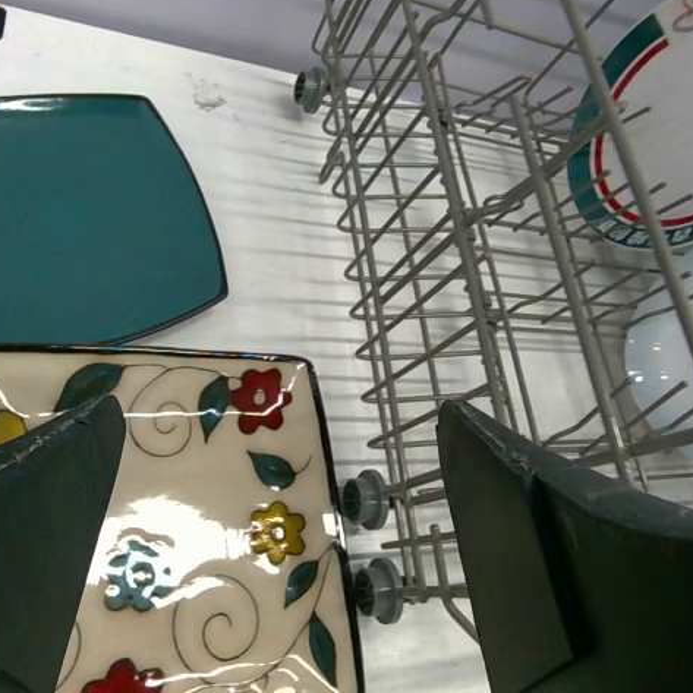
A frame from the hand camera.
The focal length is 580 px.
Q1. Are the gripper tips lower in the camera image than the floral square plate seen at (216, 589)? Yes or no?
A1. no

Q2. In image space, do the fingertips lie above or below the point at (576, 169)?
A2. below

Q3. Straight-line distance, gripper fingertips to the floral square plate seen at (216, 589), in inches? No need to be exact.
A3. 8 inches

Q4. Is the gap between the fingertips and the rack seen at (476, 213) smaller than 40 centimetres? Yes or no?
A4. yes

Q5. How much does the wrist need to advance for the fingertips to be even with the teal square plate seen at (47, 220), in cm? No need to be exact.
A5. 20 centimetres

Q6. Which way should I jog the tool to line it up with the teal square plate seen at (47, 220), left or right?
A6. left

